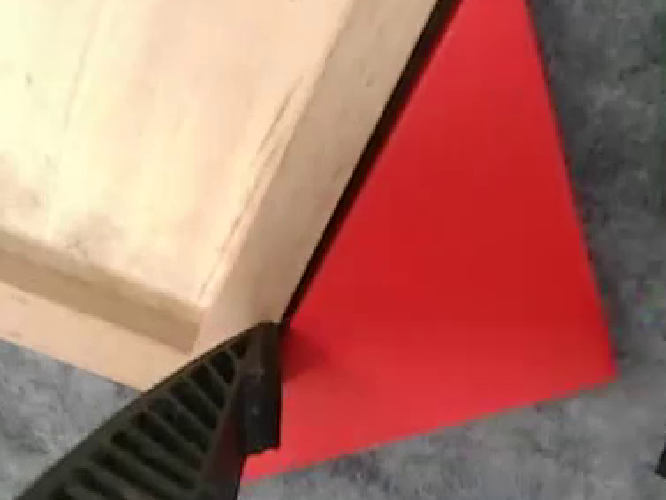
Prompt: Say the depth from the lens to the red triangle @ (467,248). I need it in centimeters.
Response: The red triangle @ (467,248) sits about 11.4 cm away.

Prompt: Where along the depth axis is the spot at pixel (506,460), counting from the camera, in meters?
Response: Somewhere near 0.140 m.

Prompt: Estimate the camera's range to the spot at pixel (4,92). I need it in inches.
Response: Roughly 4.5 in.

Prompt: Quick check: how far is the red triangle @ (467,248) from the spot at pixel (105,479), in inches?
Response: approx 2.2 in

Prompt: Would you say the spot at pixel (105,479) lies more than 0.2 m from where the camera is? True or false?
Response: false

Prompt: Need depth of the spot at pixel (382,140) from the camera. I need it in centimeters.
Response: Estimated at 11.0 cm.

